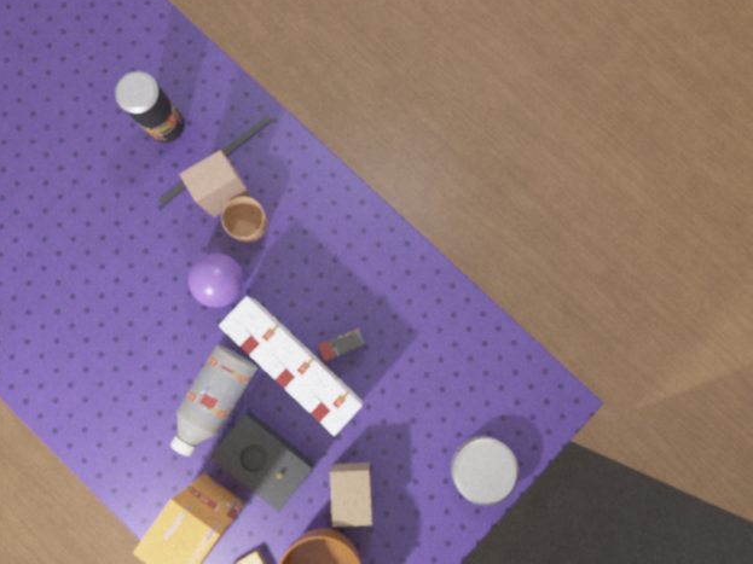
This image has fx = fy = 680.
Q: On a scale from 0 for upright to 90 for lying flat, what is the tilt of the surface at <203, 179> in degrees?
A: 90
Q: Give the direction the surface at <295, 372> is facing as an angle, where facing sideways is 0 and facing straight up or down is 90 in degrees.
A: 90
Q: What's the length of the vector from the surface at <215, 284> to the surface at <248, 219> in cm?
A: 12.2
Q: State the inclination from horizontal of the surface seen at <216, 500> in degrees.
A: 90
